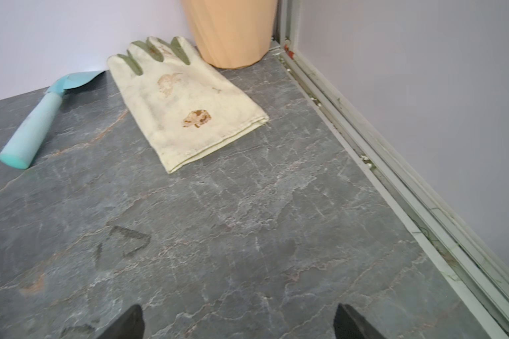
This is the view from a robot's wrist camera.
the glove lateral offset relative to the gripper (inches)	left by 2.4
jaw tips to the glove forward along the tool axis (inches)	9.0
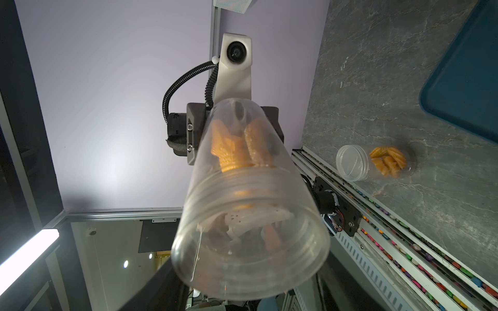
the dark blue tray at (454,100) lateral offset relative to the gripper (inches)	right by 12.6
jaw tips to the dark blue tray forward along the tool axis (inches)	8.7
